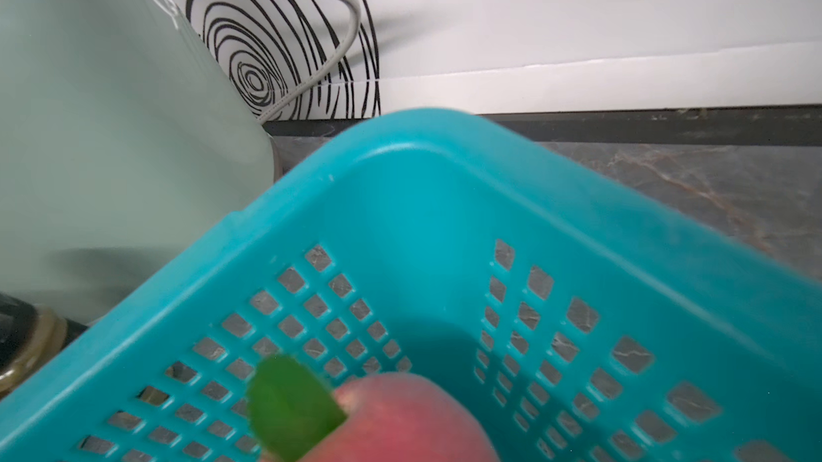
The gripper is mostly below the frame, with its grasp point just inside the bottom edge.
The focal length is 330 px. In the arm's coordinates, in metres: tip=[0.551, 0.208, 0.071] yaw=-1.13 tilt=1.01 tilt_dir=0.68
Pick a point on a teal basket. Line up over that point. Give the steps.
Teal basket: pixel (653, 368)
Where the gripper would land: (374, 459)
Offset right in the picture ≈ 0.064 m
Offset up in the picture ≈ 0.014 m
Picture right, in the arm's axes = (cos(yaw), sin(yaw)) = (cos(-1.13), sin(-1.13)) = (0.427, -0.904)
Picture up, in the arm's axes = (-sin(yaw), cos(yaw)) = (0.904, 0.427)
Move = offset right × picture right + offset up × picture up = 0.064 × (0.427, -0.904) + 0.014 × (0.904, 0.427) = (0.040, -0.052) m
Goal = tip + move = (0.551, 0.208) + (0.040, -0.052) = (0.591, 0.156) m
Distance to move = √(0.040² + (-0.052)²) = 0.066 m
Lined up to begin with (within 0.02 m)? 0.066 ≥ 0.02, so no
